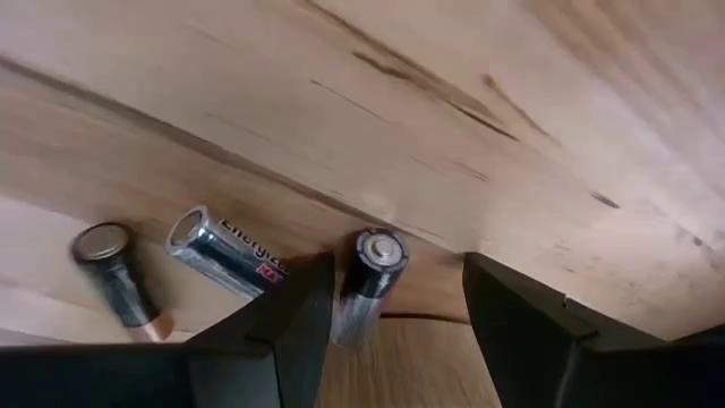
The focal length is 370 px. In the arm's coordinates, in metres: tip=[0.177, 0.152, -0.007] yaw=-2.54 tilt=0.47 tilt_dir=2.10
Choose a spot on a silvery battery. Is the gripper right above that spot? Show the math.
Silvery battery: pixel (369, 271)
Spot straight below the gripper: (405, 254)
Gap right in the image ≈ -0.011 m
Gap up in the image ≈ 0.010 m, ignoring height (the point only appears below the landing spot because of the viewpoint)
Image right, in the arm's axes = (cos(yaw), sin(yaw)) = (cos(-2.54), sin(-2.54)) = (-0.824, -0.566)
Image up, in the arm's axes = (-sin(yaw), cos(yaw)) = (0.566, -0.824)
Move = gap right × image right + gap up × image up = -0.011 × (-0.824, -0.566) + 0.010 × (0.566, -0.824) = (0.015, -0.002) m
Target = tip + move = (0.177, 0.152) + (0.015, -0.002) = (0.192, 0.150) m
Distance to move = √(0.015² + (-0.002)²) = 0.015 m
Lined up (within 0.02 m)? 0.015 < 0.02, so yes
